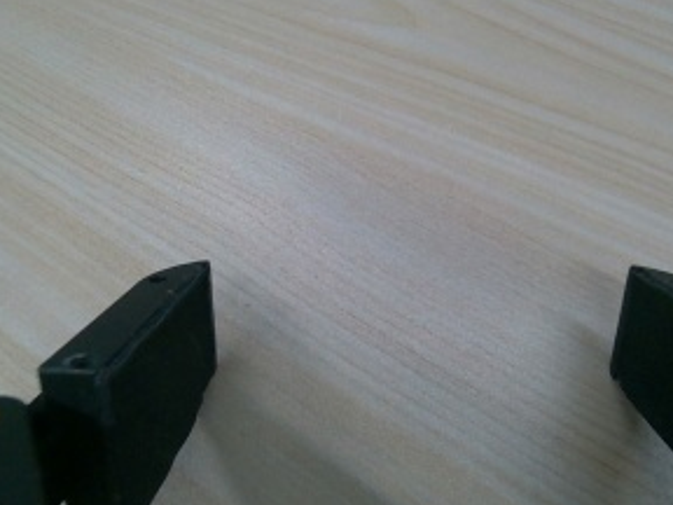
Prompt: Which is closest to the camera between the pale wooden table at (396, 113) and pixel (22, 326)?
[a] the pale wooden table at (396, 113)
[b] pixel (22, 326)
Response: [b]

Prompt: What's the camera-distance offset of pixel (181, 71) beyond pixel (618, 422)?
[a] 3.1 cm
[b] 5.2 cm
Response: [b]

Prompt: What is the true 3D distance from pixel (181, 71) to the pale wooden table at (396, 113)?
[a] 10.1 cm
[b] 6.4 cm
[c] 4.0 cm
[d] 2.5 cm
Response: [b]

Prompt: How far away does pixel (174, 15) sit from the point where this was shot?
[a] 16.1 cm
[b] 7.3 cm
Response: [a]

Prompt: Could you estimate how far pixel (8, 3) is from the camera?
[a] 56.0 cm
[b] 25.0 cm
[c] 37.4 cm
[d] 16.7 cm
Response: [d]

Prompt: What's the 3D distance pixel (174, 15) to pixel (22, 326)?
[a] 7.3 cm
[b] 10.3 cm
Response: [b]

